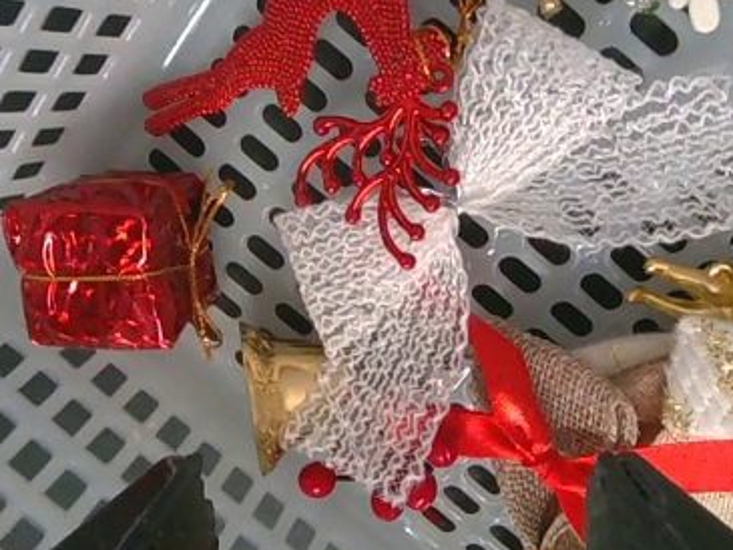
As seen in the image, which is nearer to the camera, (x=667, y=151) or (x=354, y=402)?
(x=667, y=151)

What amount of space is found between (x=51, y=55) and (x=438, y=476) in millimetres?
135

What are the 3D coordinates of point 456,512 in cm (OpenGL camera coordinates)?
(2.4, -6.2, -20.8)

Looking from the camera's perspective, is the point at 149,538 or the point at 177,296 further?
the point at 177,296

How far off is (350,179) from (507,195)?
36 millimetres

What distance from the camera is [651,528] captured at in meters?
0.073

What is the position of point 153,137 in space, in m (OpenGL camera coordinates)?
(-0.050, 0.033, -0.186)

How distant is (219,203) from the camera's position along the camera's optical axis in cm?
17.1

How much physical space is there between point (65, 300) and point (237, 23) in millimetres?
70

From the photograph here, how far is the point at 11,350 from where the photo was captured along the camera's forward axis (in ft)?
0.610

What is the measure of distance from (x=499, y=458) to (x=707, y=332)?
5.1 cm

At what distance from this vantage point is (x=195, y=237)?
0.571 feet

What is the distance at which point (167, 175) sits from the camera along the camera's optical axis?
17.8cm

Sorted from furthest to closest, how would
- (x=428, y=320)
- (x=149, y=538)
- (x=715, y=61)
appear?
(x=428, y=320) > (x=715, y=61) > (x=149, y=538)

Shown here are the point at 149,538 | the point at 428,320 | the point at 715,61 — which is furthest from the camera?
the point at 428,320

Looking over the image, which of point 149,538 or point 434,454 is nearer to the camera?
point 149,538

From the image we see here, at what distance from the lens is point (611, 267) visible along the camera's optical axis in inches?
6.79

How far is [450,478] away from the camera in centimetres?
20.4

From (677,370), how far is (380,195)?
67mm

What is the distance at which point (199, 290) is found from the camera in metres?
0.180

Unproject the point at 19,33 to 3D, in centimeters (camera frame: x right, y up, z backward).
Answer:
(-6.4, 4.5, -14.3)

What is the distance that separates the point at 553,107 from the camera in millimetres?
149

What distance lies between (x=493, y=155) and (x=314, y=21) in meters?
0.046
